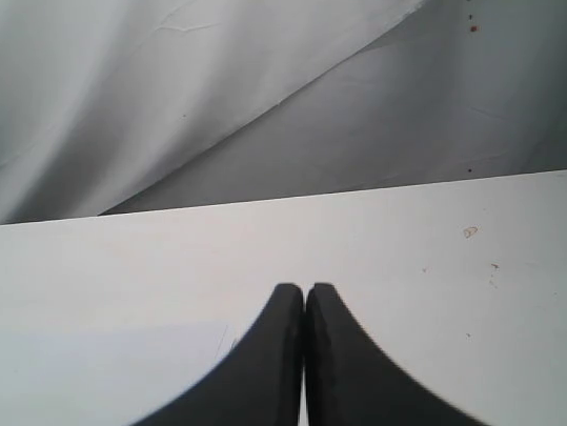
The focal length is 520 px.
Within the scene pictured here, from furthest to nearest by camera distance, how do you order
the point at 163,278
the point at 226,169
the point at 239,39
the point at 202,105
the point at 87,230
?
the point at 226,169 → the point at 202,105 → the point at 239,39 → the point at 87,230 → the point at 163,278

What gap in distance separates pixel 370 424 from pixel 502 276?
0.453m

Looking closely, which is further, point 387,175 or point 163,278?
point 387,175

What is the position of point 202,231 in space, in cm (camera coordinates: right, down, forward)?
(-10.7, 2.5, 68.8)

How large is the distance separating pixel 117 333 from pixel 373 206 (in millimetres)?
332

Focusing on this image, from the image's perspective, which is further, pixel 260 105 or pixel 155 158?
pixel 155 158

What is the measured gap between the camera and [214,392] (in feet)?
0.234

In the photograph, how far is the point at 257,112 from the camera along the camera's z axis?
968 mm

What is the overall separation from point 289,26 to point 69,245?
19.53 inches

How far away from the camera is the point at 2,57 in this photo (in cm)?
96.8

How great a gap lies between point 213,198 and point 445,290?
2.281ft

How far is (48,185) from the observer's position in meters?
1.097

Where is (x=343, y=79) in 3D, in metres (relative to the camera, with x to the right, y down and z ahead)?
(0.106, -0.237, 0.914)

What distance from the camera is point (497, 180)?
643 millimetres

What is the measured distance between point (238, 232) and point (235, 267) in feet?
0.282

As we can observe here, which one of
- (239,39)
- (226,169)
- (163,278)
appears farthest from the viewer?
(226,169)

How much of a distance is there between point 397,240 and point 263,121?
0.489 metres

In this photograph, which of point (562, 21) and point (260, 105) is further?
point (260, 105)

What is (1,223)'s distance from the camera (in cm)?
116.5

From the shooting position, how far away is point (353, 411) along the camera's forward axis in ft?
0.215

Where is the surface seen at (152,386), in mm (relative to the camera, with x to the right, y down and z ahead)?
(-107, 142, 432)

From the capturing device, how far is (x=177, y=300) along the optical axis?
0.546m

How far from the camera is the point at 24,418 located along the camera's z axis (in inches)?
16.82
